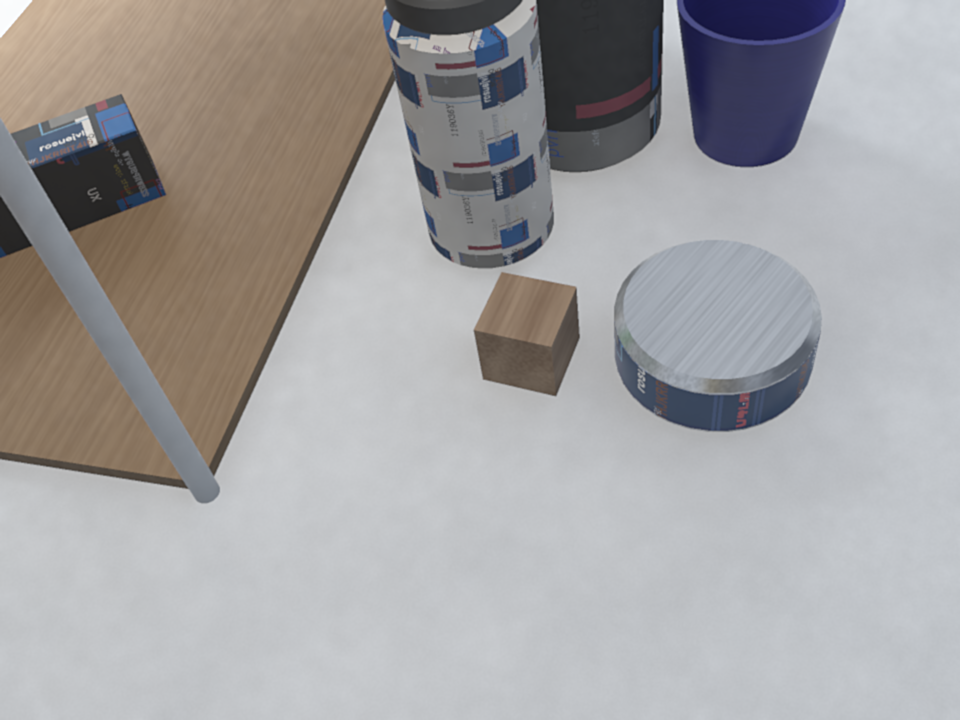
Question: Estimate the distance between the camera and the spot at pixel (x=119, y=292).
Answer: 20.3 inches

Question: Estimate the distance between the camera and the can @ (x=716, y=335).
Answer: 16.5 inches

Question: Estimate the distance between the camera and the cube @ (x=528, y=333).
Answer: 17.0 inches

